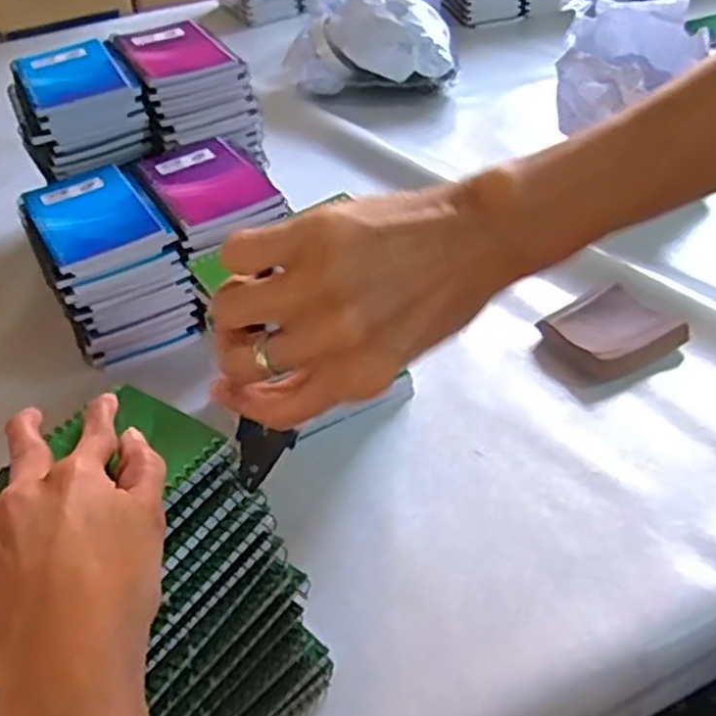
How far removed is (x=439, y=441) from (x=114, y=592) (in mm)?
313

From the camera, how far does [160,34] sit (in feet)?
2.367

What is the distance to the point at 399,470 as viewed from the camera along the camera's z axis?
52.7cm

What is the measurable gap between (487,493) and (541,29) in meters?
0.904

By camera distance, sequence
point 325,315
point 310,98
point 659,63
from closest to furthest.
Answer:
point 325,315 < point 659,63 < point 310,98

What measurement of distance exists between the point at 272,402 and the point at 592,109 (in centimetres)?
58.5

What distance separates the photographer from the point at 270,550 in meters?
0.385

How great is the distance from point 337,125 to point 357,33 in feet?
0.444

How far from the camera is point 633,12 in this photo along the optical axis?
2.564ft

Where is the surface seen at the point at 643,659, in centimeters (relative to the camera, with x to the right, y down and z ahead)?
(15.7, 16.6, 42.3)

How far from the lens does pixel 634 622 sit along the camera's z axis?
0.432m

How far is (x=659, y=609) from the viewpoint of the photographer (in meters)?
0.437

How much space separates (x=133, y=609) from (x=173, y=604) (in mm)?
76

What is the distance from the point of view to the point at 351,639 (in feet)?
1.428

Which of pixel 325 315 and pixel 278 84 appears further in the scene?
pixel 278 84

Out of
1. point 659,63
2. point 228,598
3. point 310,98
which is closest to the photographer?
point 228,598

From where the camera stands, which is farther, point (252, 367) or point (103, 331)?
point (103, 331)

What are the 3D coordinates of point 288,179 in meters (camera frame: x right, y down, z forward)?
(-0.083, -0.211, 0.865)

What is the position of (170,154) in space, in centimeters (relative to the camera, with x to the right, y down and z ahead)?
(-17.0, -18.5, 66.4)

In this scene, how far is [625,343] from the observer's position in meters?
0.573

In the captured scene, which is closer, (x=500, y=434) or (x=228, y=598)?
(x=228, y=598)

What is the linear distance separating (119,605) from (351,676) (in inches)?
7.56

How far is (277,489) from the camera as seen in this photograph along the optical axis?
503 millimetres
